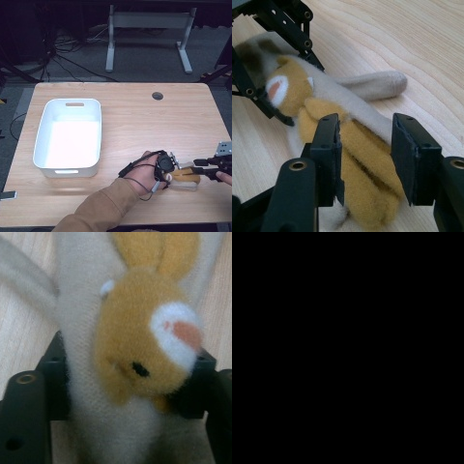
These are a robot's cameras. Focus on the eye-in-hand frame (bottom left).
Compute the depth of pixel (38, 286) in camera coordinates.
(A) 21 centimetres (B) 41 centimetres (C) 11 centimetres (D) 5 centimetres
C
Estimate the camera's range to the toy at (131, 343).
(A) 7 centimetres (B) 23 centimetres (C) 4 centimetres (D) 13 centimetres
A
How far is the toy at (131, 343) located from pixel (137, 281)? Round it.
2 centimetres
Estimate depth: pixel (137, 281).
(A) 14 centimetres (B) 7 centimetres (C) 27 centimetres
B
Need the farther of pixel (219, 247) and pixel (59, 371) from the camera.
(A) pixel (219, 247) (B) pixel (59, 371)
A
